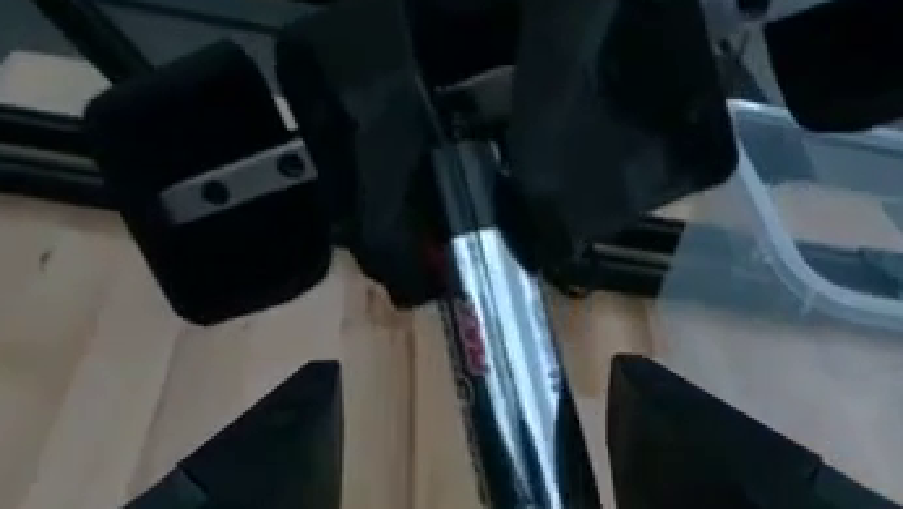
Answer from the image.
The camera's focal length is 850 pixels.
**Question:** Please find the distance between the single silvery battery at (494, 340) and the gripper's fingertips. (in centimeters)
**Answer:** about 1.1 cm

